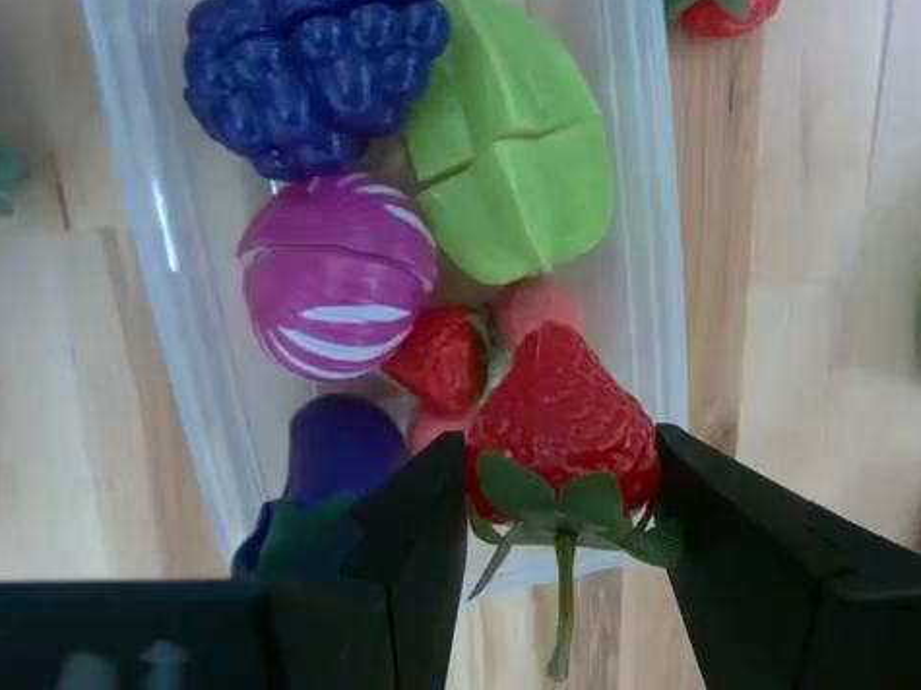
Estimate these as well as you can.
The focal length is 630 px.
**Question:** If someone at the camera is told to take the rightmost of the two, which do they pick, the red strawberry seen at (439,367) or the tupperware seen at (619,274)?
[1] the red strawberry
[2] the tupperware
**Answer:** [2] the tupperware

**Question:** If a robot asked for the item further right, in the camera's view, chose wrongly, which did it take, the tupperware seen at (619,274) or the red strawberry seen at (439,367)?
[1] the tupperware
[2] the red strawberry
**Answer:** [2] the red strawberry

